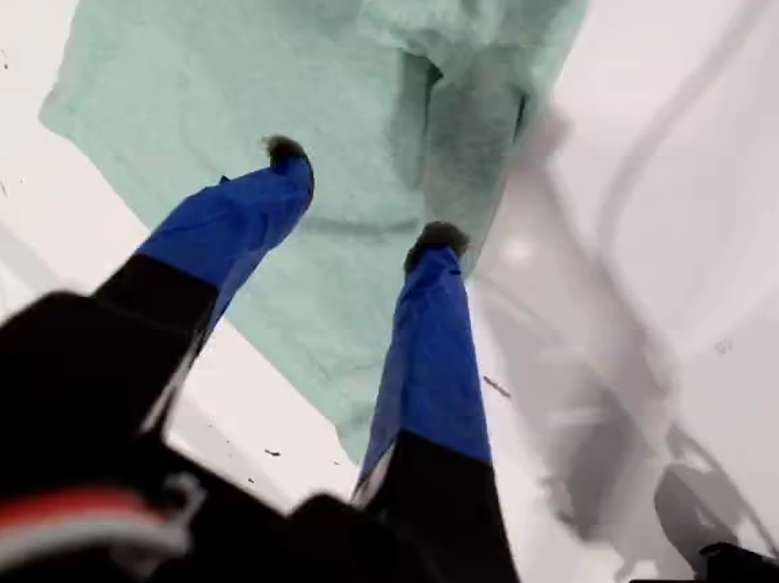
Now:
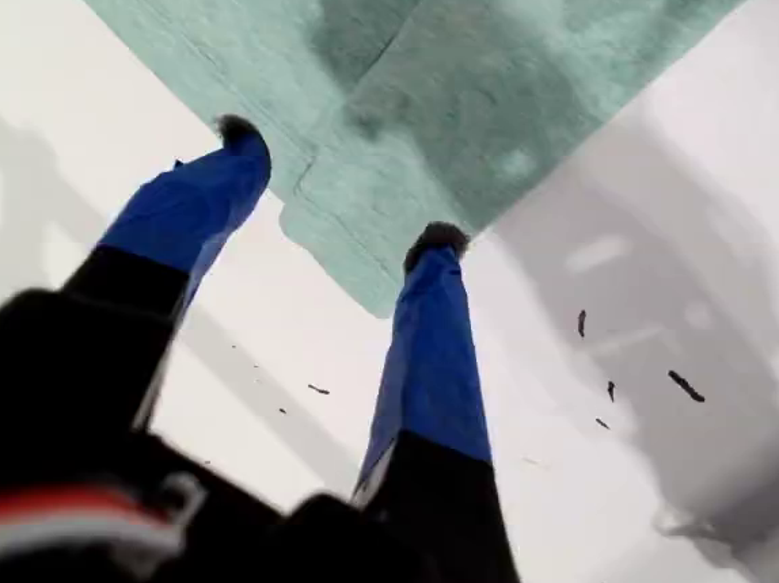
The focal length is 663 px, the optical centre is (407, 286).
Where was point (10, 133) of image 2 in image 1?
[67, 272]
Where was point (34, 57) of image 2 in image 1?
[87, 217]
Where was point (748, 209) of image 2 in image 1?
[495, 247]
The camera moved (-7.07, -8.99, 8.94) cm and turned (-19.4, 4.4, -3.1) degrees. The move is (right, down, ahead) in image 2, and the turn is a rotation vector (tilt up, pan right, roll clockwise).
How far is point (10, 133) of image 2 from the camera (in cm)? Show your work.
Same point in image 1: (67, 272)
Lens distortion: small
Corrected for the turn = (67, 272) rotated by (19.4, -4.4, 3.1) degrees = (-22, 7)
Parallax in y = 7 - 133 = -126 px
Pixels from centre = 7 - 286 = -279 px
Depth = (focal length * move down - pixels from centre * move ahead) / parallax = (663 * (-8.99) - (-279) * 8.94) / (-126) = (-5960.37 - (-2494.26)) / (-126) = -3466.11 / (-126) = 27.5 cm
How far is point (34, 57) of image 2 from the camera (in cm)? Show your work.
Same point in image 1: (87, 217)
Lens distortion: small
Corrected for the turn = (87, 217) rotated by (19.4, -4.4, 3.1) degrees = (-7, -60)
Parallax in y = -60 - 57 = -117 px
Pixels from centre = -60 - 286 = -346 px
Depth = (focal length * move down - pixels from centre * move ahead) / parallax = (663 * (-8.99) - (-346) * 8.94) / (-117) = (-5960.37 - (-3093.24)) / (-117) = -2867.13 / (-117) = 24.5 cm
